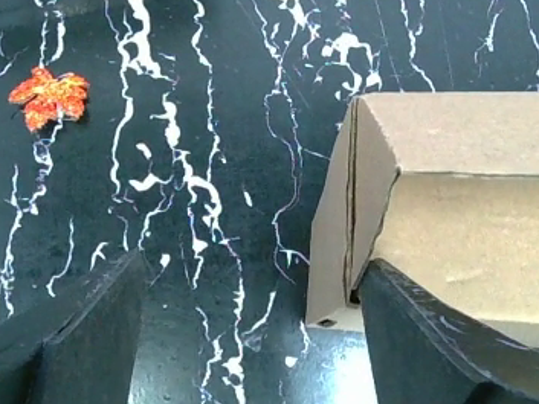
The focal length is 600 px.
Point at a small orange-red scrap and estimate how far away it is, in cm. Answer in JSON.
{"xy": [49, 96], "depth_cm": 35.9}
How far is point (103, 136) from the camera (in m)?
0.360
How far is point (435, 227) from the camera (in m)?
0.143
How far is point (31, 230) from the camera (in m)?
0.345
